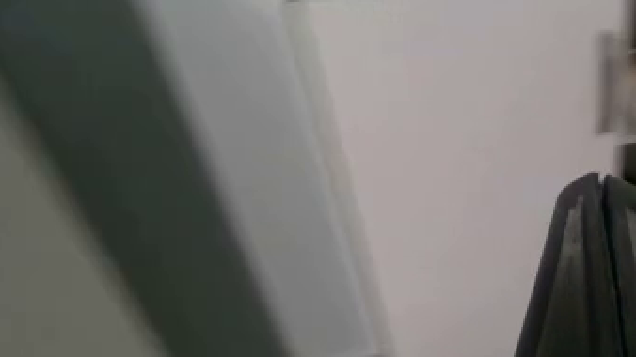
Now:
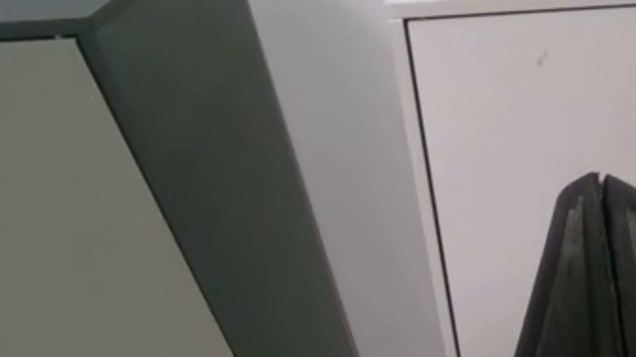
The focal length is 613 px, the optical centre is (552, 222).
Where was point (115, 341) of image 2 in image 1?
[26, 334]
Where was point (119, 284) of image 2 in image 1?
[27, 274]
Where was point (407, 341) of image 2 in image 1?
[336, 333]
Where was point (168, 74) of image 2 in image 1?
[64, 63]
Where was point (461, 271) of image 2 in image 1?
[373, 238]
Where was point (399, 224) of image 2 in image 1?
[318, 215]
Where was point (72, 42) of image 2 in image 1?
out of view
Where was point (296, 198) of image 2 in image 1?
[210, 193]
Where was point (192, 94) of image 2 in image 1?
[92, 84]
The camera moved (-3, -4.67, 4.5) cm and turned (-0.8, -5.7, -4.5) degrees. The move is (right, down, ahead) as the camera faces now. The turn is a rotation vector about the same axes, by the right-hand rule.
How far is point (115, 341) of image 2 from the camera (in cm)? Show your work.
Same point in image 1: (26, 334)
Lens distortion: too large to triangulate
Depth by eye ≈ 52.2 cm
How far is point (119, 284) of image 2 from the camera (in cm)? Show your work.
Same point in image 1: (27, 274)
Lens distortion: too large to triangulate
Depth by eye ≈ 48.6 cm
